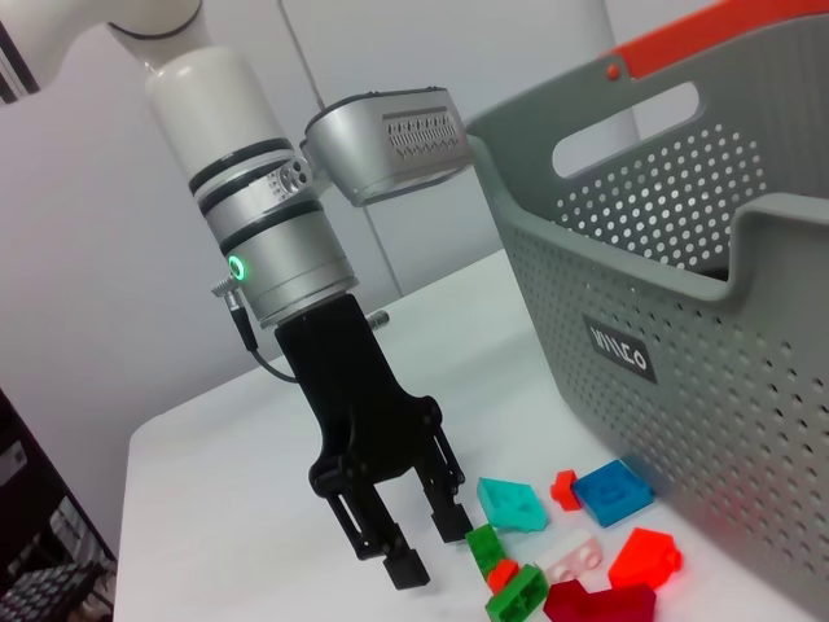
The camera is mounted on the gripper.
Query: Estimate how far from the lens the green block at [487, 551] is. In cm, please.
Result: Around 41.5 centimeters
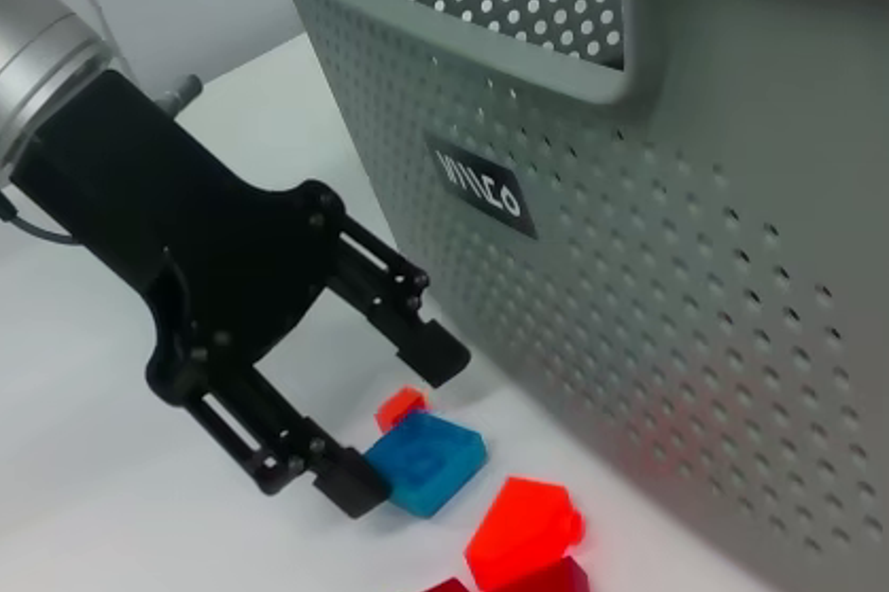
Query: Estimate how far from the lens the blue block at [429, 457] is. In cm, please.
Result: Around 39.4 centimeters
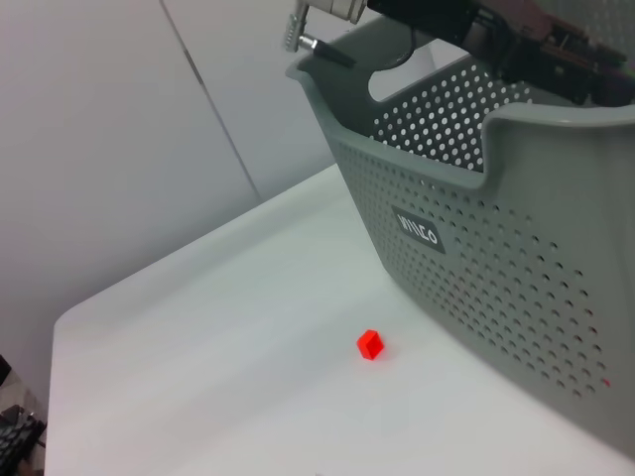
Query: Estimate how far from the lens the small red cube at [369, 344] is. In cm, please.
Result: Around 41.5 centimeters
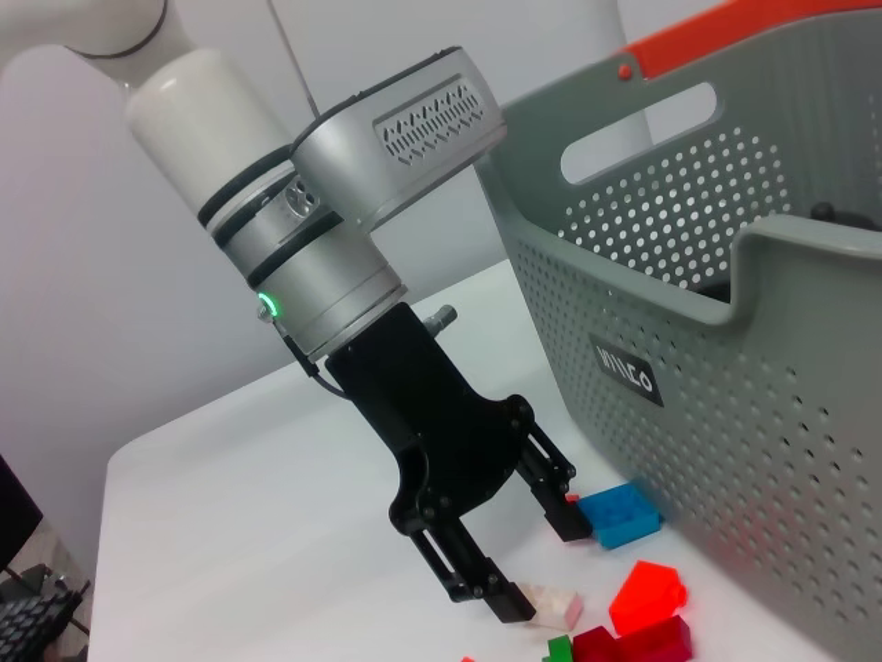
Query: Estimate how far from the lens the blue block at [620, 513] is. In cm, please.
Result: Around 40.2 centimeters
